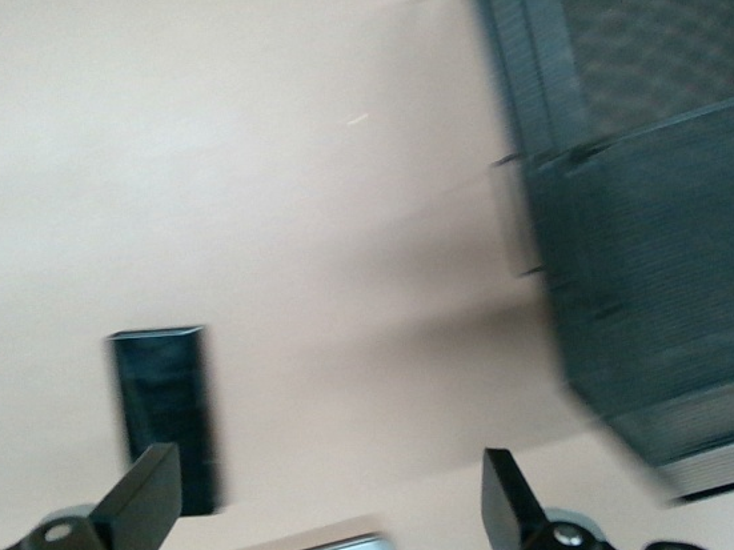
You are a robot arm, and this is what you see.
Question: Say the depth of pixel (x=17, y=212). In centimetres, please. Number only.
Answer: 38.6

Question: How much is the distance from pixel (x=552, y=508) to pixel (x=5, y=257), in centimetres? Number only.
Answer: 48.7

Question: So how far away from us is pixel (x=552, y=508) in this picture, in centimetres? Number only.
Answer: 44.0

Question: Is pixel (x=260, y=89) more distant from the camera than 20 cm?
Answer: Yes

